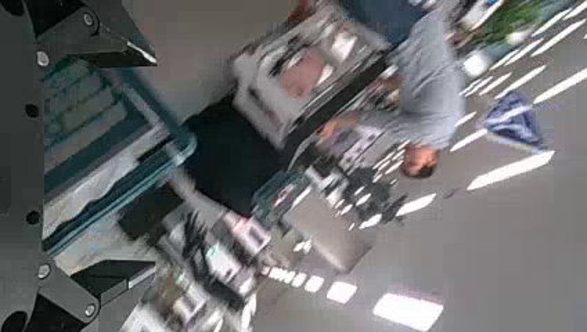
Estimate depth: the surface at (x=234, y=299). About 2.53 meters from the camera.
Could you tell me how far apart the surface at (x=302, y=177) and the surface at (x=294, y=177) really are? About 0.08 meters, straight-line.
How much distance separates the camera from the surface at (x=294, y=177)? That's 2.47 meters.
